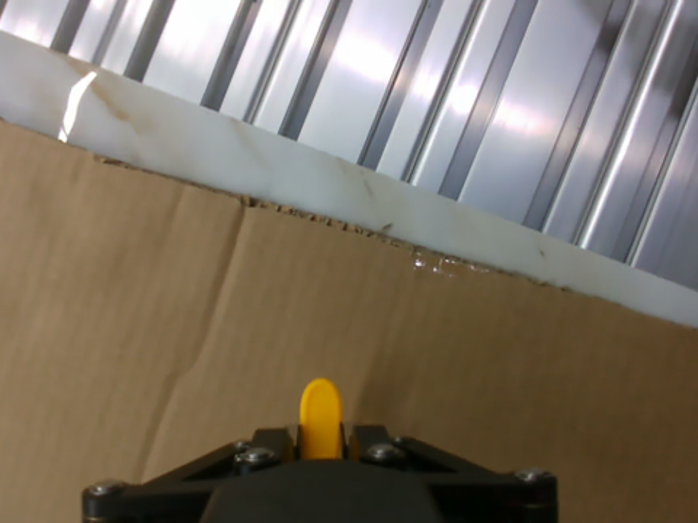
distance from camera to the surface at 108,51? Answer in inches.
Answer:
12.3 in
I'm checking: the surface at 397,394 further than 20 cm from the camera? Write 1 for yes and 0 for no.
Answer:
1
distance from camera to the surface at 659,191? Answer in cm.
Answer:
29.6 cm
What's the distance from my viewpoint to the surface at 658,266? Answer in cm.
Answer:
29.4 cm
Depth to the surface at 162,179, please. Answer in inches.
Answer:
11.8 in
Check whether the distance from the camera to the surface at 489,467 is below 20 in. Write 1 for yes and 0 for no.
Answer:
1
